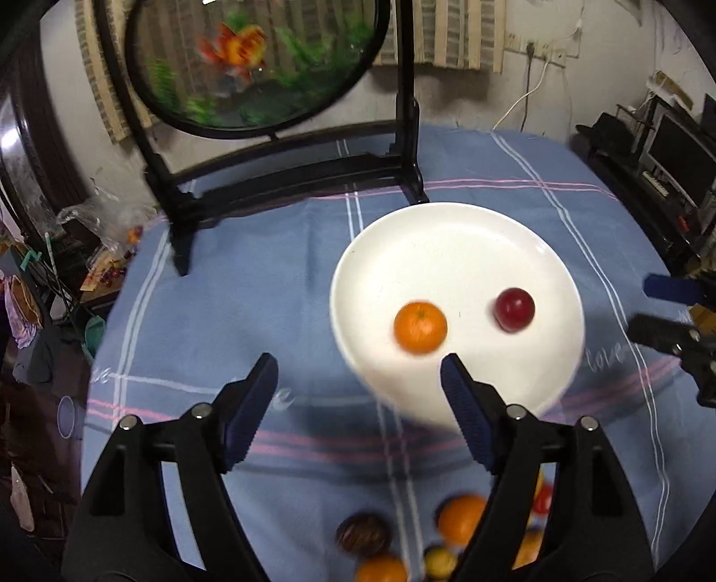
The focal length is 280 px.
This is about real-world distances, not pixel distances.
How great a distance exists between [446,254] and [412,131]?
163mm

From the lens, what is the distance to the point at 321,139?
0.301m

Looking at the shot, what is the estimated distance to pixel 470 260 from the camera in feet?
0.937

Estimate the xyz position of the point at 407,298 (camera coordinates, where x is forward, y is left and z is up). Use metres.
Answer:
(0.266, -0.048, -0.015)

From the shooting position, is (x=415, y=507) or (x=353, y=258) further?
(x=353, y=258)

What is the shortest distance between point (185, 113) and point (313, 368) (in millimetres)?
318

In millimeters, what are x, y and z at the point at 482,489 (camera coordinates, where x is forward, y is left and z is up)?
(158, -100, -166)

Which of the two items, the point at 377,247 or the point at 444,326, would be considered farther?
the point at 377,247

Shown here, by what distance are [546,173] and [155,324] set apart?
0.633 m

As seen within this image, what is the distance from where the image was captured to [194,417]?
6.6 cm

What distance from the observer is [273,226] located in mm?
348

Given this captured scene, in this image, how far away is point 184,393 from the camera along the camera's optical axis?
22.0 cm

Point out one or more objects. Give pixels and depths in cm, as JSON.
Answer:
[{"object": "black stand", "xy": [286, 179], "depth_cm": 34.3}, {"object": "round goldfish screen", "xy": [250, 63], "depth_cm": 20.7}]

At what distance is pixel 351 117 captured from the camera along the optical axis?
86.5 cm

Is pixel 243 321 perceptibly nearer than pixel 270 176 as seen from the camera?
Yes

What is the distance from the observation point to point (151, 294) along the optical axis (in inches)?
11.58

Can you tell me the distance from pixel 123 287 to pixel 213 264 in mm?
171

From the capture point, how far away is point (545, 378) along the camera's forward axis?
0.192 meters
